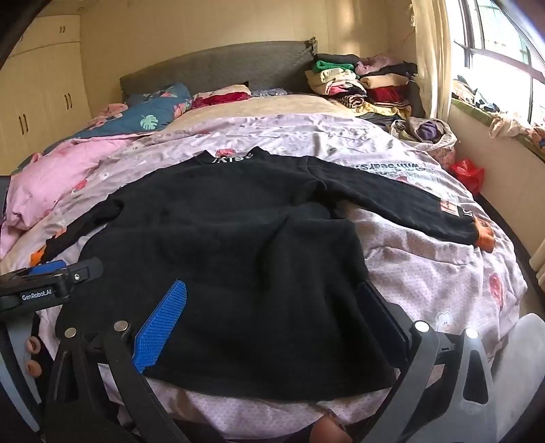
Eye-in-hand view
Is point (393, 289) or is the black sweater seen at (232, 218) the farther one from the camera? Answer in a sentence.
It's the black sweater seen at (232, 218).

How far is point (338, 333) from where the picture was taken? Answer in a sentence.
The depth is 16.3 centimetres.

how far is it point (335, 87) to the black sweater seen at (232, 218)
Tell me briefly.
Roughly 159.5 centimetres in a straight line.

Quick one: the pale bedspread seen at (426, 273) or point (103, 257), which is farther out from the camera? Answer in a sentence.
Point (103, 257) is the more distant one.

At what distance from the camera does point (335, 87) appear? Tell me briefly.
Somewhere near 133.7 centimetres.

